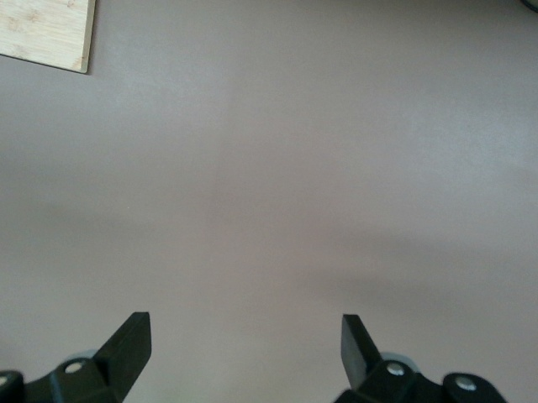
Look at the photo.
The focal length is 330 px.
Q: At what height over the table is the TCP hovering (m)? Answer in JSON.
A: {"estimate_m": 0.392}
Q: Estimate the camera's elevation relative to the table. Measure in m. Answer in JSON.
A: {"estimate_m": 0.542}
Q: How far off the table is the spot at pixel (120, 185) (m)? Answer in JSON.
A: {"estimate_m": 0.000}
